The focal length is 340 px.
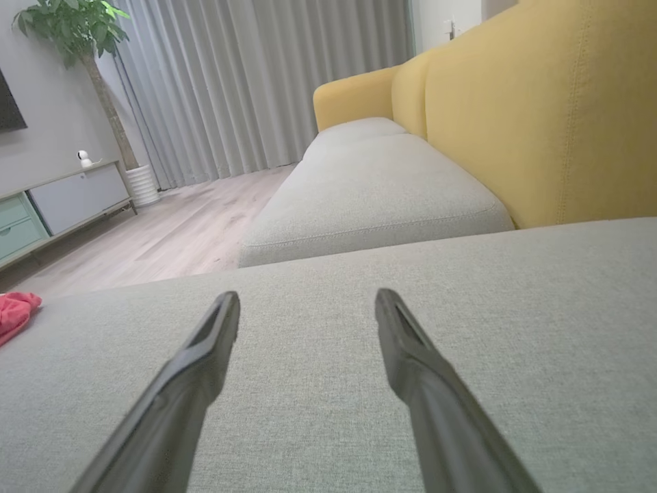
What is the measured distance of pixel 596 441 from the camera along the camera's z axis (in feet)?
0.585

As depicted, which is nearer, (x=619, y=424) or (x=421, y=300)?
(x=619, y=424)

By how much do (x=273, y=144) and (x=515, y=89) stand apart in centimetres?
339.7

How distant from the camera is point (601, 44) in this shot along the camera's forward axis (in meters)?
0.483

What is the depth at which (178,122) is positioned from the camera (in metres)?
3.756

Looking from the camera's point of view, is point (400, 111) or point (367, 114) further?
point (367, 114)

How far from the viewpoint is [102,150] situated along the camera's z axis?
10.295 ft

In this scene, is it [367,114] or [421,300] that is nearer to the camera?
[421,300]

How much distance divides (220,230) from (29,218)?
1214mm

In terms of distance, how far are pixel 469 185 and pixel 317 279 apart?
0.483 metres

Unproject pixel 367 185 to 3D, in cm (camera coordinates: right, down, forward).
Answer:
(9.0, -14.1, 80.8)

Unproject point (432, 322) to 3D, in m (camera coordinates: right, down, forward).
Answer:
(0.087, 0.064, 0.284)

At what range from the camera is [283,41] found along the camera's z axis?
134.71 inches

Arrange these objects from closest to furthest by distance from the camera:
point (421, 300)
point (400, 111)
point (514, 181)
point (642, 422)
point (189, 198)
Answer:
point (642, 422) < point (421, 300) < point (514, 181) < point (400, 111) < point (189, 198)

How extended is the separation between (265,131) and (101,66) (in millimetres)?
1751

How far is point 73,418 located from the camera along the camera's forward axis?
0.252 m

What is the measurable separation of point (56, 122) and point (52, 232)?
117.8cm

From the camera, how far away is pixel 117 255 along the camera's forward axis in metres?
1.973

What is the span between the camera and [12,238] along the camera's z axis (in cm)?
183.5

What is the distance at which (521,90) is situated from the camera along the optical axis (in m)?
0.628

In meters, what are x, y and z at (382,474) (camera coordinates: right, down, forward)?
(0.030, 0.127, 0.179)

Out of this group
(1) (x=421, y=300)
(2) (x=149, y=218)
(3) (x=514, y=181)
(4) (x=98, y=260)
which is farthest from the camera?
(2) (x=149, y=218)

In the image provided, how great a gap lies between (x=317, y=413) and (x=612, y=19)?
61.5 cm
